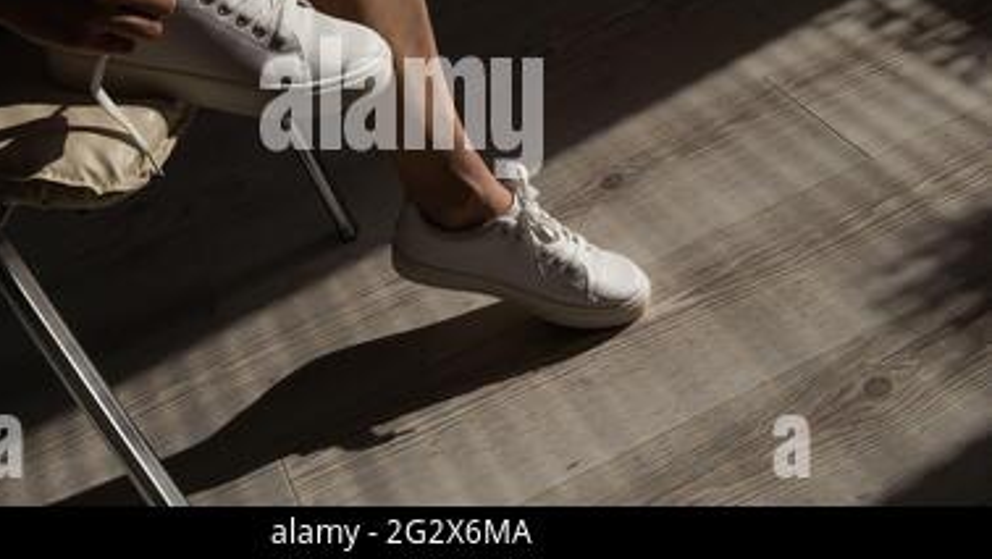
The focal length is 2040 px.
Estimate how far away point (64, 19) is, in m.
1.425
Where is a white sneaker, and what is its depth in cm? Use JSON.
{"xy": [234, 43], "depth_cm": 150.4}
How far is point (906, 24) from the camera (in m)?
2.103
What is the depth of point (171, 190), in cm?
213.7
